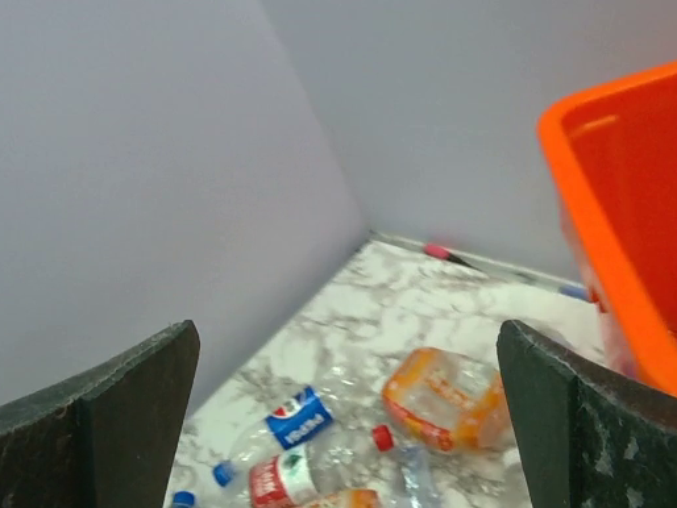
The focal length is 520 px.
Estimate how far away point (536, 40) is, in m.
0.557
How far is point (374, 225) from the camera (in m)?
1.056
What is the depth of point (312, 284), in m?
1.012
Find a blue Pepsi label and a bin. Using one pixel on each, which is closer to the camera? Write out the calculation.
Blue Pepsi label: pixel (302, 416), depth ≈ 68.6 cm
Bin: pixel (665, 155), depth ≈ 41.2 cm
Compare the depths: 41.2 < 68.6
Answer: bin
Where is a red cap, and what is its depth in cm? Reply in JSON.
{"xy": [383, 440], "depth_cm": 62.7}
